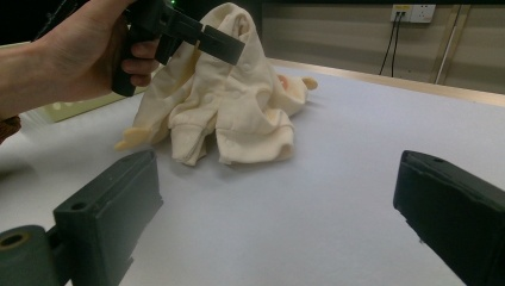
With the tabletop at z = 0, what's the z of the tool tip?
I'd estimate 3.5 inches.
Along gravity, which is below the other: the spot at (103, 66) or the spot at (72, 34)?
It's the spot at (103, 66).
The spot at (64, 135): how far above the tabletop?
It's 0.0 inches up.
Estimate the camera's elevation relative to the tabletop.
The camera is at 6.2 inches.
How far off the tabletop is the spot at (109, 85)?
It's 2.6 inches up.
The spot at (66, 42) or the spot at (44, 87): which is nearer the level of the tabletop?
The spot at (44, 87) is lower.
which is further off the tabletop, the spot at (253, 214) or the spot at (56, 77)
The spot at (56, 77) is higher.
